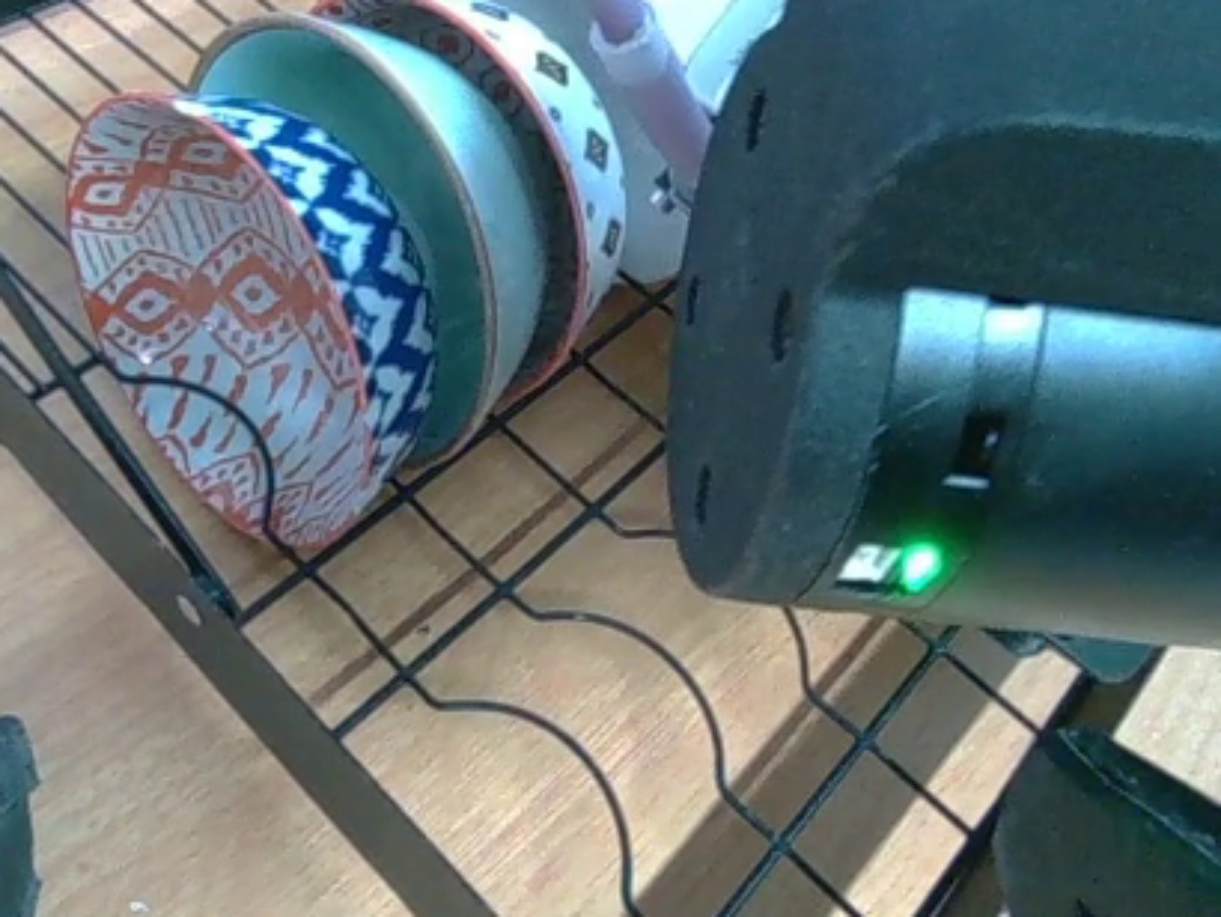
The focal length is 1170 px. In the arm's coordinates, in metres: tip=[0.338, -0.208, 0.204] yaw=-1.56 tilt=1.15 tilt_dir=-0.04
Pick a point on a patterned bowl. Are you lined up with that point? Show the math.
Patterned bowl: pixel (254, 281)
Going straight down, the gripper lands: below the image
Error right in the image ≈ -0.059 m
Error up in the image ≈ 0.190 m
Image right, in the arm's axes = (cos(yaw), sin(yaw)) = (cos(-1.56), sin(-1.56)) = (0.011, -1.000)
Image up, in the arm's axes = (-sin(yaw), cos(yaw)) = (1.000, 0.011)
Move = error right * image right + error up * image up = -0.059 * (0.011, -1.000) + 0.190 * (1.000, 0.011) = (0.189, 0.061) m
Target = tip + move = (0.338, -0.208) + (0.189, 0.061) = (0.527, -0.147) m
Length of the move = sqrt(0.189^2 + 0.061^2) = 0.199 m
Lined up (within 0.02 m)? 0.199 >= 0.02, so no
